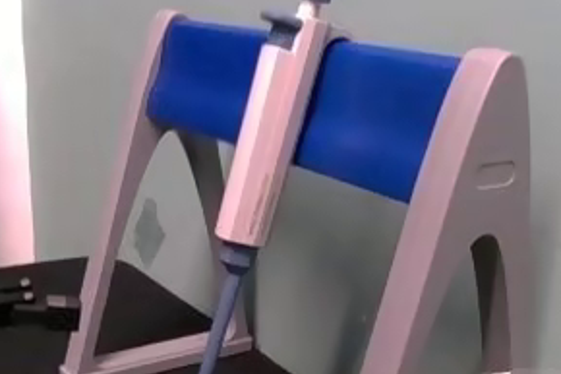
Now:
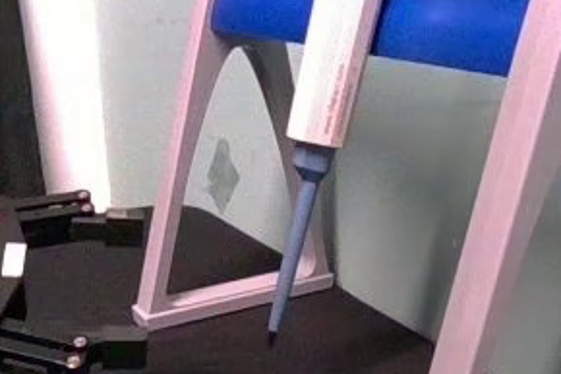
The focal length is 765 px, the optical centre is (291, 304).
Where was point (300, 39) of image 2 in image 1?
[231, 140]
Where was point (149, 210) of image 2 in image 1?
[78, 269]
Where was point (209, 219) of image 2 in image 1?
[134, 274]
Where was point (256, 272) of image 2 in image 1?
[180, 333]
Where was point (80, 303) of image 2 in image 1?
[8, 361]
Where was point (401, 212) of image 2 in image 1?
[317, 286]
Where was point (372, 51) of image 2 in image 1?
[294, 162]
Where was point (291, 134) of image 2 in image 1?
[219, 231]
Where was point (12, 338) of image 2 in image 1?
out of view
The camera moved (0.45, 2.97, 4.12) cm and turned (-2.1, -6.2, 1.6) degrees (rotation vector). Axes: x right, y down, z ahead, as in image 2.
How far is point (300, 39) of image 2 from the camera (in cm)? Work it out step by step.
In image 1: (231, 140)
Lens distortion: small
Without the rotation = (231, 140) rotated by (2.1, 6.2, -1.6) degrees = (309, 112)
Disparity in y = 112 − 39 = 73 px
Pixels from centre = 112 − 304 = -192 px
Depth = (focal length × move down − pixels from centre × move ahead) ÷ disparity = (765 × 2.97 − (-192) × 4.12) ÷ 73 = (2272.05 − (-791.04)) ÷ 73 = 3063.09 ÷ 73 = 42.0 cm
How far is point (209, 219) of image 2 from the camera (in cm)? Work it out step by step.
In image 1: (134, 274)
Lens distortion: small
Without the rotation = (134, 274) rotated by (2.1, 6.2, -1.6) degrees = (217, 250)
Disparity in y = 250 − 219 = 31 px
Pixels from centre = 250 − 304 = -54 px
Depth = (focal length × move down − pixels from centre × move ahead) ÷ disparity = (765 × 2.97 − (-54) × 4.12) ÷ 31 = (2272.05 − (-222.48)) ÷ 31 = 2494.53 ÷ 31 = 80.5 cm
